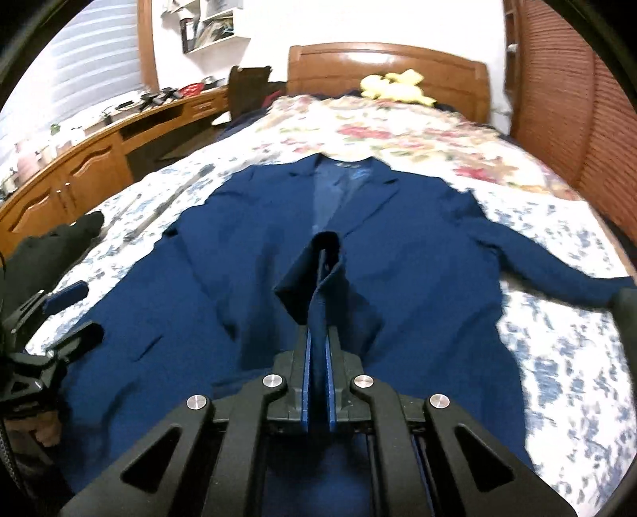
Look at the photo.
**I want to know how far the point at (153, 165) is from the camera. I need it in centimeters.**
around 107.3 cm

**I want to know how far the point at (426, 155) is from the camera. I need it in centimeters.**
around 55.1 cm

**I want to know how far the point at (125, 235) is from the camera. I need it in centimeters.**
around 32.3 cm

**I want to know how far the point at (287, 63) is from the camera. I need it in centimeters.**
around 128.4 cm

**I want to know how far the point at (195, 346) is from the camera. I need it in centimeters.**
around 16.3 cm

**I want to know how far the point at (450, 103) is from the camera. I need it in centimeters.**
around 111.7 cm

